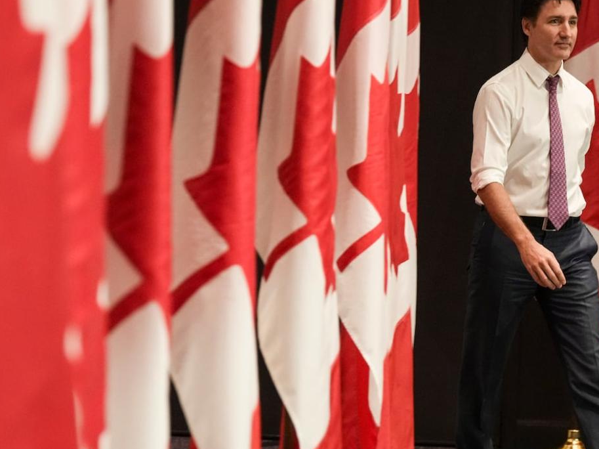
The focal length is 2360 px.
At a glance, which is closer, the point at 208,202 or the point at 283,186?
the point at 208,202

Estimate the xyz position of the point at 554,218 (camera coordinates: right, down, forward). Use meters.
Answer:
(0.76, -0.02, 7.02)

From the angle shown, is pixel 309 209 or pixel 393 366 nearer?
pixel 309 209

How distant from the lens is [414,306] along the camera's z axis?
23.7ft

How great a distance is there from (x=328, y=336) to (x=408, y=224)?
2.47 metres

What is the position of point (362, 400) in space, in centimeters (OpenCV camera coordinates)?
(14, 39, 524)

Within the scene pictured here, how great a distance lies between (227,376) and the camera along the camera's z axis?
10.9 ft

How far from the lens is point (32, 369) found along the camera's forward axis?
1912 millimetres

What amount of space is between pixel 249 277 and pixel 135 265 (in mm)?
609

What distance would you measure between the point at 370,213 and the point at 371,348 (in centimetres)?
29

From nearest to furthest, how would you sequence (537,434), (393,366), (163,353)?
(163,353) → (393,366) → (537,434)

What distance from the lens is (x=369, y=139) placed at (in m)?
5.04

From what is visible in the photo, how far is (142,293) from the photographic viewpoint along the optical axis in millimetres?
2768

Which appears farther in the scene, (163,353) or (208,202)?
(208,202)

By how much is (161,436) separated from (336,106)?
2.46m

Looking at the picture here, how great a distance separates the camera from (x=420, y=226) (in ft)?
32.9

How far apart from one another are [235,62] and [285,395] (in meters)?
0.92

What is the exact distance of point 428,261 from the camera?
10009mm

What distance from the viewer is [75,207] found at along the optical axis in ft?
7.44

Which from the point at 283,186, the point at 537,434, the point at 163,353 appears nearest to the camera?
the point at 163,353

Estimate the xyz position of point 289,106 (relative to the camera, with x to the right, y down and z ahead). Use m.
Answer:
(-0.02, -0.21, 4.15)

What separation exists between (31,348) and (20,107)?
0.64ft

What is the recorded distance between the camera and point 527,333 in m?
9.97
